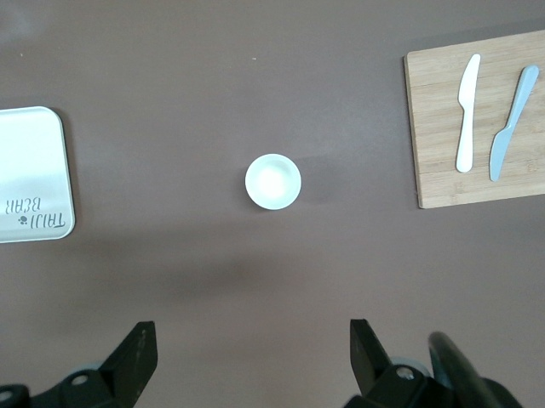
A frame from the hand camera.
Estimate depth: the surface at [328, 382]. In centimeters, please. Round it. about 56 cm
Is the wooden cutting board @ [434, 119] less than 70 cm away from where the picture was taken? yep
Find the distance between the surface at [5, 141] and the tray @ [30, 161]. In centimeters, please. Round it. about 5 cm
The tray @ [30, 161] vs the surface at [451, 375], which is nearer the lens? the surface at [451, 375]
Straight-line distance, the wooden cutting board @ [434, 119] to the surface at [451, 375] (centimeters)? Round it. about 47 cm
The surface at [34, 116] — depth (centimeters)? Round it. about 54 cm
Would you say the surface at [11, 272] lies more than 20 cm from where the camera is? yep
